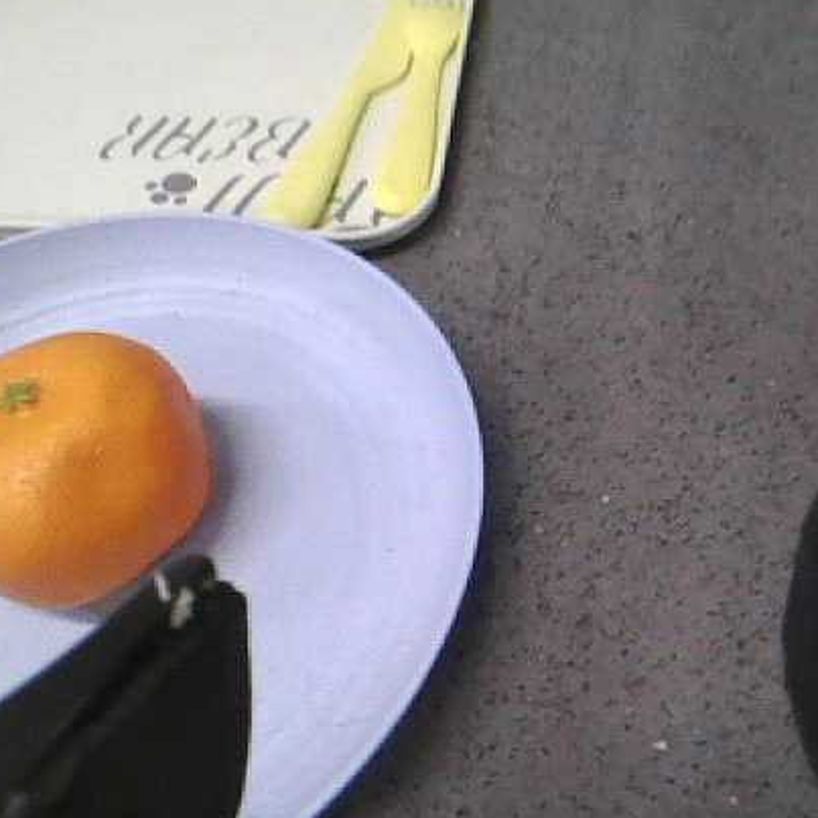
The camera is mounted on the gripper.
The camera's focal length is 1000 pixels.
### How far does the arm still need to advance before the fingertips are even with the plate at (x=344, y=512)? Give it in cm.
Roughly 16.0cm.

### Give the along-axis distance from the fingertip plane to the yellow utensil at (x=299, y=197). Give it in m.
Roughly 0.276m.

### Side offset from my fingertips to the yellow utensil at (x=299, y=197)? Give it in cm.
Left: 7.7cm.

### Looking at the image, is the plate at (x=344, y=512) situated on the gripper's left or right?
Left.

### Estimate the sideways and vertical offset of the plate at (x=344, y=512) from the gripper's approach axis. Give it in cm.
Left: 4.7cm, down: 7.8cm.

